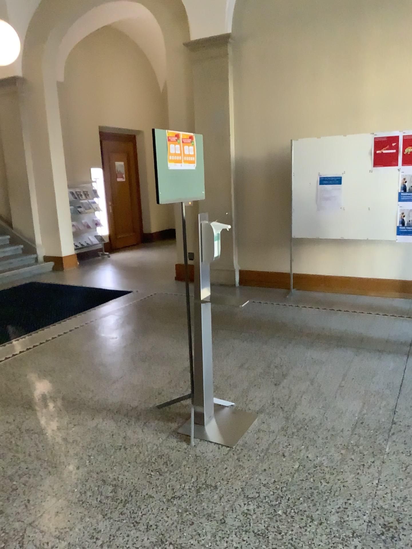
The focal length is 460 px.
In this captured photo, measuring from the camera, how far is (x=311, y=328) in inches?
180

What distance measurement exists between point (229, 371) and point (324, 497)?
1.50m

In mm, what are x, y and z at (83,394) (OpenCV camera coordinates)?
(-890, 925, 3359)

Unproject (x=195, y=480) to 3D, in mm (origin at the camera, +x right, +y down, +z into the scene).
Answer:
(-51, 1097, 2371)

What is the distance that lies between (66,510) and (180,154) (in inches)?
77.3

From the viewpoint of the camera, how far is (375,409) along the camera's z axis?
298 centimetres

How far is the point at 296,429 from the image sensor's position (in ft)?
9.19

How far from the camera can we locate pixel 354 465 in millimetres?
2445

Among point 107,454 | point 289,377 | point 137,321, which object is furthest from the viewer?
point 137,321

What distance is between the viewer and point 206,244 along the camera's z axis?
2.65 metres

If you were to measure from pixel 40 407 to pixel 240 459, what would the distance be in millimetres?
1492

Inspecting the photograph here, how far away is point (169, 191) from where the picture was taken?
8.93 ft

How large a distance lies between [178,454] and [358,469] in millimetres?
976

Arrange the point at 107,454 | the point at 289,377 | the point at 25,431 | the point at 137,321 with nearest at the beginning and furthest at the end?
the point at 107,454 → the point at 25,431 → the point at 289,377 → the point at 137,321

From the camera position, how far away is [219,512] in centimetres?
214

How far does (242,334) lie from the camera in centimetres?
443

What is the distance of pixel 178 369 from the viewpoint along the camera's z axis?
3.76 metres

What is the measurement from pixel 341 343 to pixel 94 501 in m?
2.65

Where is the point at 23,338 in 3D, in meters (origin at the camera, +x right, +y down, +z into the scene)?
(-1.79, 0.70, 4.53)

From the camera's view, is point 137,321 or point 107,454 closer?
point 107,454

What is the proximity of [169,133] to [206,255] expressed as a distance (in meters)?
0.74

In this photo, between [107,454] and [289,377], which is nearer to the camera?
[107,454]
